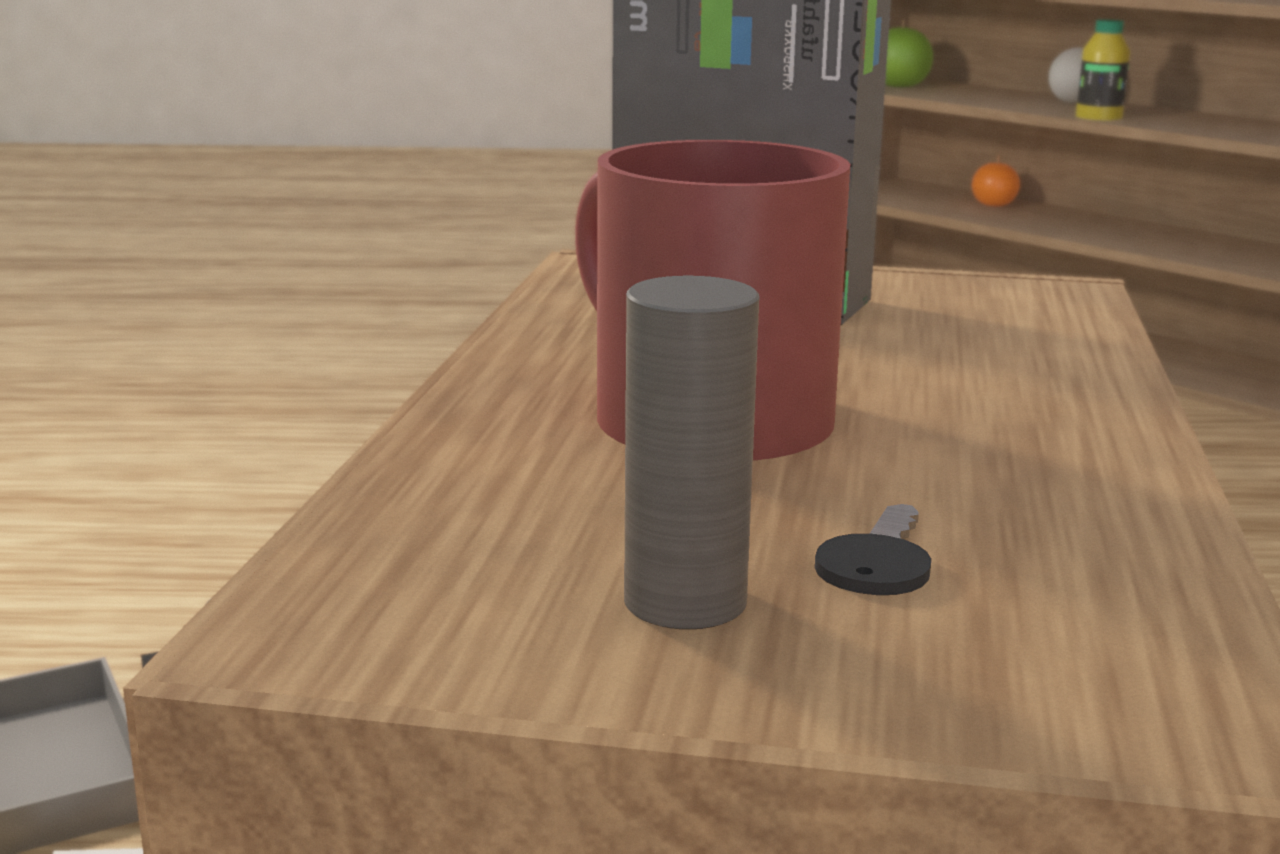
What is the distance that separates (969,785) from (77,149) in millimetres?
3168

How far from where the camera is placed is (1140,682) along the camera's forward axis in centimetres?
30.4

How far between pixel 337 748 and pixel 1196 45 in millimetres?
1736

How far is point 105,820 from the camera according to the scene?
0.923m

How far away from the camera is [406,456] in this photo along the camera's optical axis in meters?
0.415

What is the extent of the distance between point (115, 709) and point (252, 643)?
780 mm

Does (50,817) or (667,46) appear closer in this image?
(667,46)

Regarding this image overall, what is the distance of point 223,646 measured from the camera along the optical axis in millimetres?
313

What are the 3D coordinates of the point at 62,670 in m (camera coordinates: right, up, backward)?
(-0.402, -0.170, -1.049)

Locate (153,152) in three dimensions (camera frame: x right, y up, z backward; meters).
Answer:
(-1.000, 0.564, -3.097)

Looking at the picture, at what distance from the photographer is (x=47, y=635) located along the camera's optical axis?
45.55 inches

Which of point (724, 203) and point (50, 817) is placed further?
point (50, 817)

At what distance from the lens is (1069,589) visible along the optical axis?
343 mm

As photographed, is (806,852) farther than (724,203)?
No

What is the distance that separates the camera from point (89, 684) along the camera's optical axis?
3.482ft

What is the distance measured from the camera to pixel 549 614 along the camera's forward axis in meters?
0.328

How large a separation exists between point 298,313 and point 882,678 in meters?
1.777
